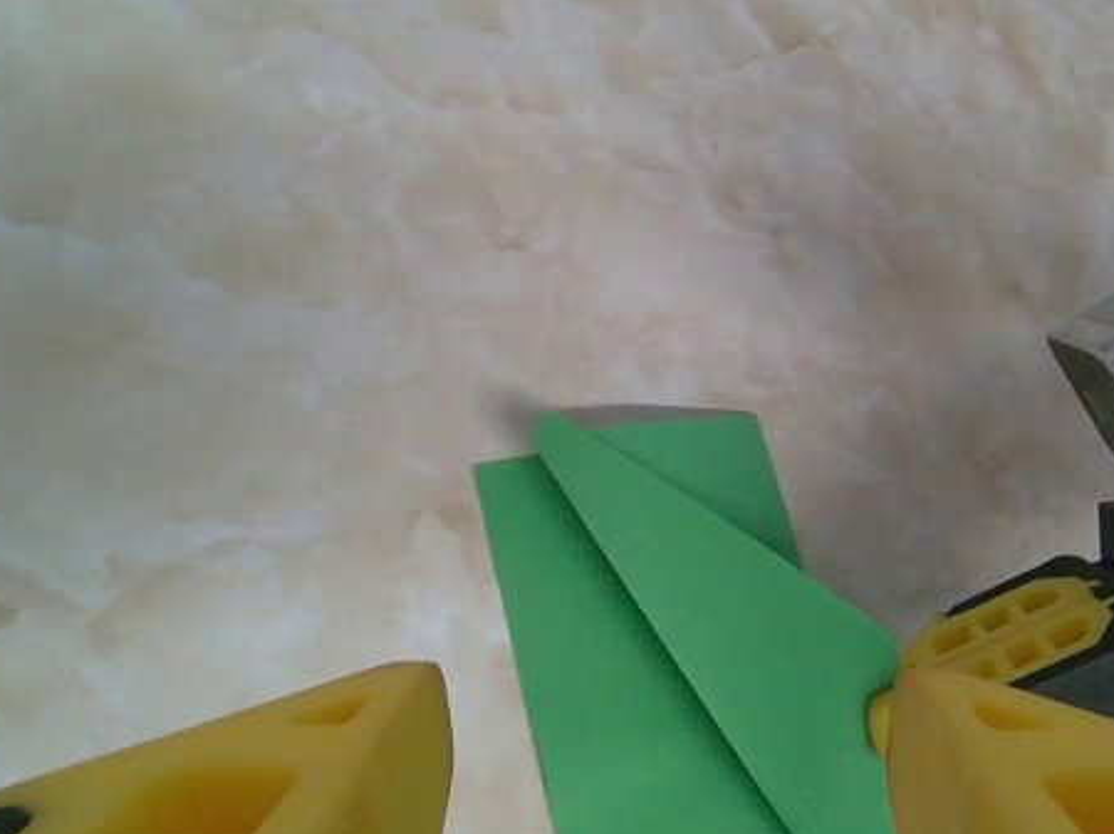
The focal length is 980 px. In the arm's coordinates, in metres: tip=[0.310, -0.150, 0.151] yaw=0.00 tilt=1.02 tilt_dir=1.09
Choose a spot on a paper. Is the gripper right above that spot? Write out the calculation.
Paper: at (696, 674)
Going straight down, the gripper lands at: (257, 738)
Error right in the picture ≈ 0.098 m
Error up in the picture ≈ 0.017 m
Picture right, in the arm's axes = (cos(yaw), sin(yaw)) = (cos(0.00), sin(0.00)) = (1.000, 0.000)
Picture up, in the arm's axes = (-sin(yaw), cos(yaw)) = (0.000, 1.000)
Move = error right × picture right + error up × picture up = 0.098 × (1.000, 0.000) + 0.017 × (0.000, 1.000) = (0.098, 0.017) m
Target = tip + move = (0.310, -0.150) + (0.098, 0.017) = (0.408, -0.133) m
Distance to move = √(0.098² + 0.017²) = 0.099 m
Lined up (within 0.02 m)? 0.099 ≥ 0.02, so no
